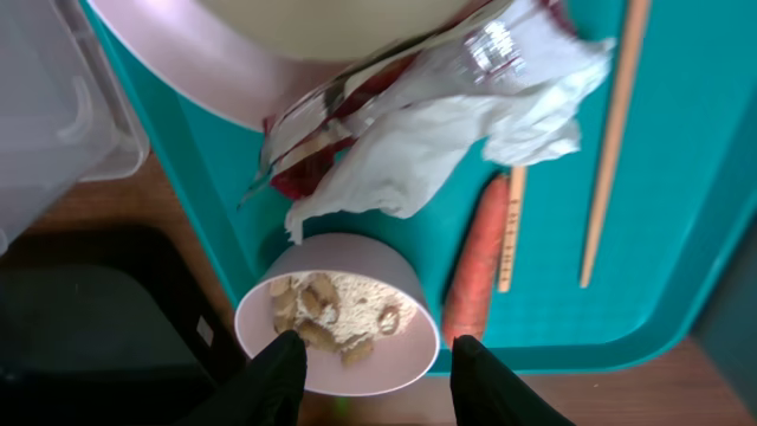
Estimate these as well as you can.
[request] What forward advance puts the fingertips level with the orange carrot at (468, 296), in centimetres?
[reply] Approx. 11.4 centimetres.
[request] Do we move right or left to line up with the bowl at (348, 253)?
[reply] Left, judging by the image.
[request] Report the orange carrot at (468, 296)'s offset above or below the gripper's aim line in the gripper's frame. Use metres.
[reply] Go 0.073 metres down.
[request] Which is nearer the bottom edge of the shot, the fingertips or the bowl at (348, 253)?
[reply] The fingertips are nearer the bottom of the shot than the bowl at (348, 253).
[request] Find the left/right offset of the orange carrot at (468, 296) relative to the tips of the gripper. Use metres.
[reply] 0.054 metres to the right.
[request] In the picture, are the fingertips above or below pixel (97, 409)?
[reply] The fingertips appear above pixel (97, 409) in the picture.
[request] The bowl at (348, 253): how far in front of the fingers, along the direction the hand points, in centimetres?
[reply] Around 10.6 centimetres forward.
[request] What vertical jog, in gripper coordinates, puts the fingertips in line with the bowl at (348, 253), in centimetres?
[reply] It's 3.8 centimetres down.
